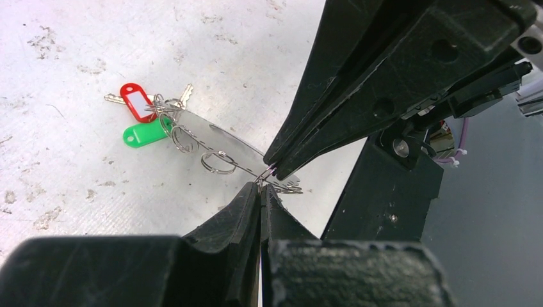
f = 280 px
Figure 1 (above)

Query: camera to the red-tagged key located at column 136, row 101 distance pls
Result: 0.282 m.
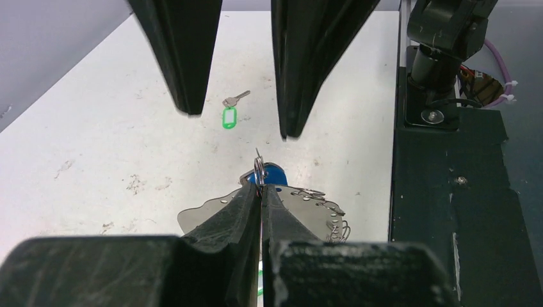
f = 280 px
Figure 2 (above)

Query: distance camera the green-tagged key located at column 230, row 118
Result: 0.463 m.
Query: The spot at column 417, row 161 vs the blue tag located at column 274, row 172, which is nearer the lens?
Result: The blue tag located at column 274, row 172.
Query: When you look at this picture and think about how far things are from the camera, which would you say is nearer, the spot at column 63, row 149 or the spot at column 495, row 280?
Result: The spot at column 495, row 280.
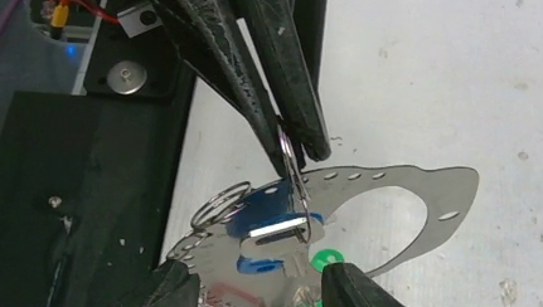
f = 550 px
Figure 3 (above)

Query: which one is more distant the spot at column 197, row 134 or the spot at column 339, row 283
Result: The spot at column 197, row 134.
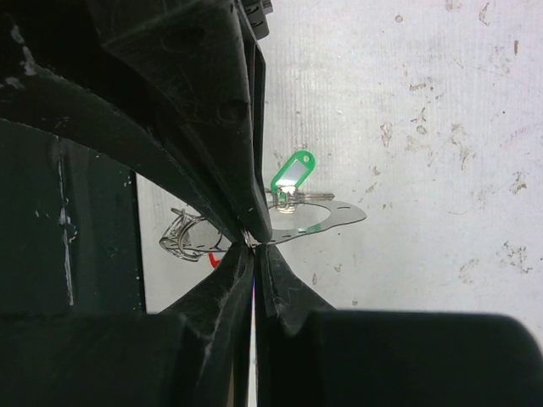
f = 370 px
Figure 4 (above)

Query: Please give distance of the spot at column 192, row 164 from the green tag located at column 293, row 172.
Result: 0.223 m.
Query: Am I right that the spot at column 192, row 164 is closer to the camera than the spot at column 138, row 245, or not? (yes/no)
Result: Yes.
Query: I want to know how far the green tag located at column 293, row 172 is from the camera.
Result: 0.332 m.
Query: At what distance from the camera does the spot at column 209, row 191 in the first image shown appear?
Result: 0.285 m.
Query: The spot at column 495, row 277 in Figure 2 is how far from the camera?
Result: 0.274 m.
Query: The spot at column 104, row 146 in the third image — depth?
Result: 0.398 m.
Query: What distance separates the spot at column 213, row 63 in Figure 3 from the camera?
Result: 0.174 m.
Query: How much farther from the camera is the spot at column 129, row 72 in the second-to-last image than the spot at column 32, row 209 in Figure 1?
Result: 0.193 m.
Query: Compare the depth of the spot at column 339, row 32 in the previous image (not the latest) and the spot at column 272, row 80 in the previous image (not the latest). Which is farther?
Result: The spot at column 339, row 32 in the previous image (not the latest).
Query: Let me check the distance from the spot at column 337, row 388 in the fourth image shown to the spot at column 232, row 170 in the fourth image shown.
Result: 0.091 m.
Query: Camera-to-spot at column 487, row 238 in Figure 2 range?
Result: 0.297 m.
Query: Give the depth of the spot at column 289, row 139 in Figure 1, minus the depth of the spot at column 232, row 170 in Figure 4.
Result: 0.031 m.
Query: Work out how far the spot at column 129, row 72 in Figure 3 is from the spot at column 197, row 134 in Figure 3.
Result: 0.072 m.
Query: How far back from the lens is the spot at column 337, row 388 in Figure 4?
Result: 0.030 m.
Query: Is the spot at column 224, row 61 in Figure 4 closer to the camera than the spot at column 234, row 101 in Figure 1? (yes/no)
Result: Yes.
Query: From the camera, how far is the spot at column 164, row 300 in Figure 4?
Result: 0.337 m.
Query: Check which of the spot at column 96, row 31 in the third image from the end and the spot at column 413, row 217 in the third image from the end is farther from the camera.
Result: The spot at column 96, row 31 in the third image from the end.
